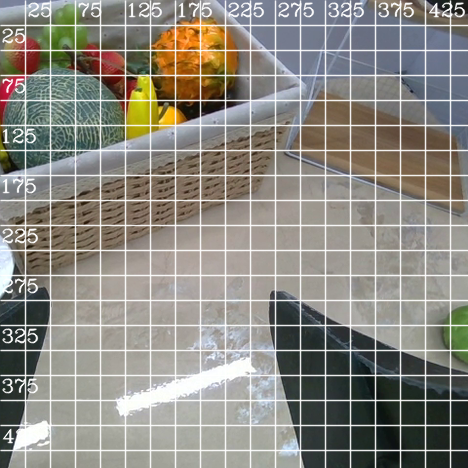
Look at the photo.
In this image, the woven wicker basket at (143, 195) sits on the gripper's left.
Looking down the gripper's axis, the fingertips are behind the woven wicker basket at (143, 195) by 24 cm.
